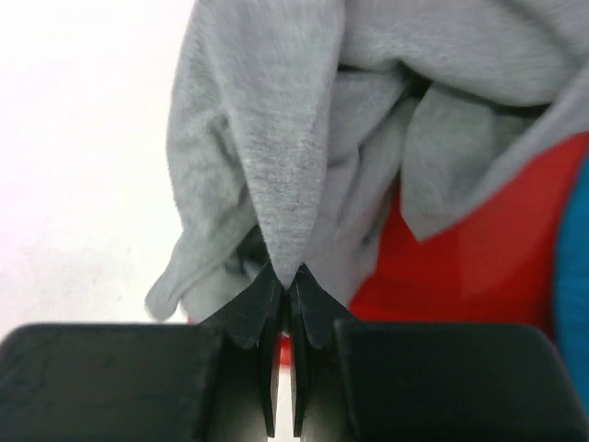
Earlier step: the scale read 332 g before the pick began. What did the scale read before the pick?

332 g

distance camera the spot at [418, 283]
Reply in plain English.

The camera is 25.2 centimeters from the spot at [418, 283].

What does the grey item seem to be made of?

soft fabric

Say the depth of the spot at [135, 99]. Reply in plain English.

It's 28.1 centimeters away.

Relative to the camera, is the spot at [564, 41] nearer than the spot at [382, 275]? Yes or no?

yes

How far into the scene is the spot at [479, 267], counting from the camera? Reply in plain English.

Close to 24.7 centimeters.

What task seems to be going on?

picking up or moving a cloth

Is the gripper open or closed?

The gripper is closed, pinching something between its fingers.

